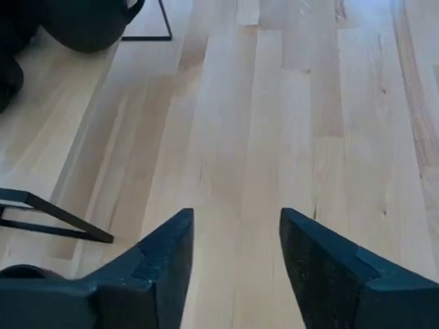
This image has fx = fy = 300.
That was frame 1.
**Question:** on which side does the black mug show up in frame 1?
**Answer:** Left.

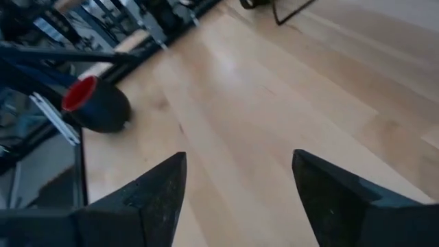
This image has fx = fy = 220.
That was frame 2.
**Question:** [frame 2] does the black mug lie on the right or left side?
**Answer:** Left.

